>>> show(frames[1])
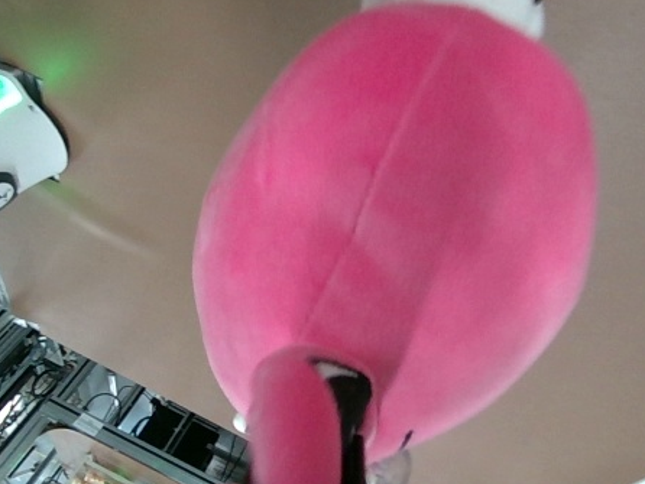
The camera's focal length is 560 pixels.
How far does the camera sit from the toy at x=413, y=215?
16.5 cm
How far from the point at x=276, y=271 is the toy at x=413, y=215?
4.3 cm
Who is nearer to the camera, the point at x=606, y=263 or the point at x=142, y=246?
The point at x=606, y=263
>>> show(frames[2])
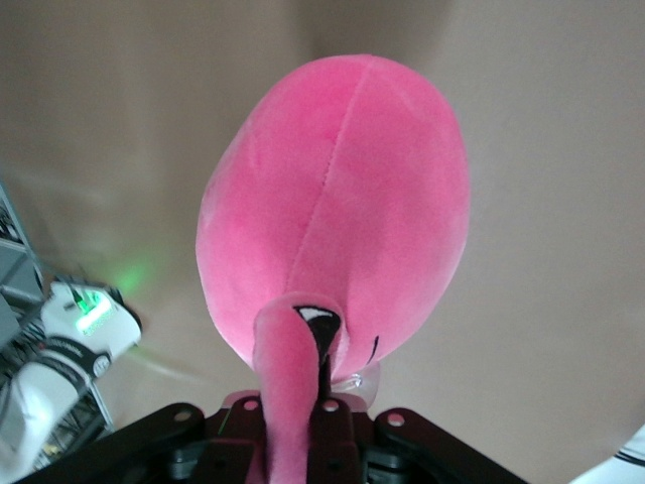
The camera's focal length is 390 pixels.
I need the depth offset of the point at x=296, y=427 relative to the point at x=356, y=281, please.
-3.8 cm
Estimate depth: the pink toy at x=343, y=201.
15.4 cm
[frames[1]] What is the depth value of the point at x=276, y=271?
16.1 cm
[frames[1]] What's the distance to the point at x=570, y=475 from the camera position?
83.7 cm
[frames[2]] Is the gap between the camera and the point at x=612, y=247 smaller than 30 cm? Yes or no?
No
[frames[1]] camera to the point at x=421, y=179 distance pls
16.9 cm
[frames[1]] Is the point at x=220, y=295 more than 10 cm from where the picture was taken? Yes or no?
Yes
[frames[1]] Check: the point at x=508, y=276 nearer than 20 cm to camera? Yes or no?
Yes
